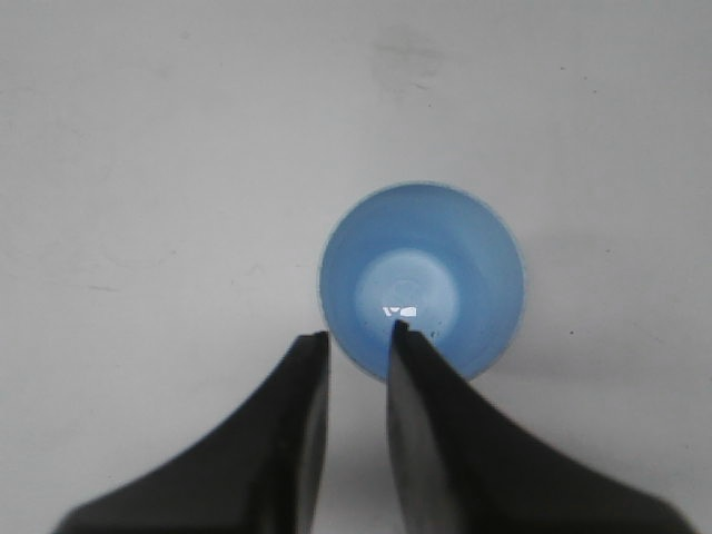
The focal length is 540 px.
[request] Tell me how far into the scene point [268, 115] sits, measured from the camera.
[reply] 296 millimeters
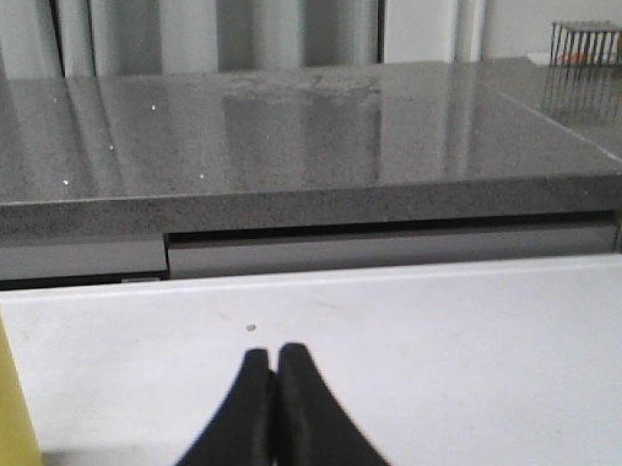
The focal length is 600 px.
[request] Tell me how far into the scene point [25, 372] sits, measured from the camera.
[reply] 479 millimeters
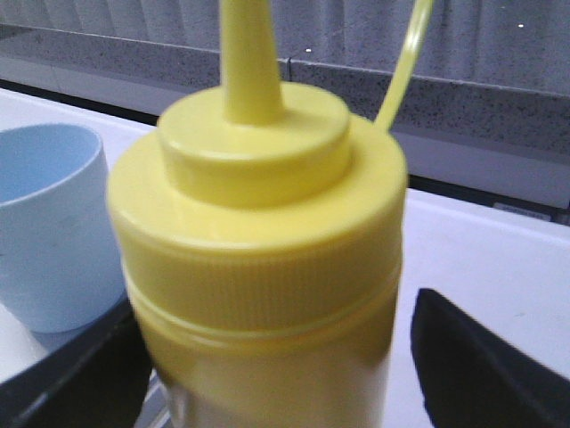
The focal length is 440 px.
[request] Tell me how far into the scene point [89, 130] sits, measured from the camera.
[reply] 207 millimeters
